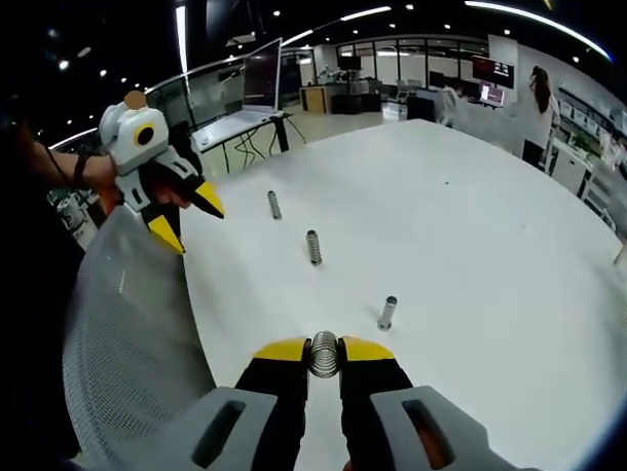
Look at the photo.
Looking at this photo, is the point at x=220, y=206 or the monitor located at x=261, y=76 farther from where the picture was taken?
monitor located at x=261, y=76
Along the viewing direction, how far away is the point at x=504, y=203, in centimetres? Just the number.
36.9
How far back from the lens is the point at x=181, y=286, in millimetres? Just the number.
340
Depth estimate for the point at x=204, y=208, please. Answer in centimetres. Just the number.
23.5
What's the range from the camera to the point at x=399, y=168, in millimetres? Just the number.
526
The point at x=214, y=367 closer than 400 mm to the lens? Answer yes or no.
yes
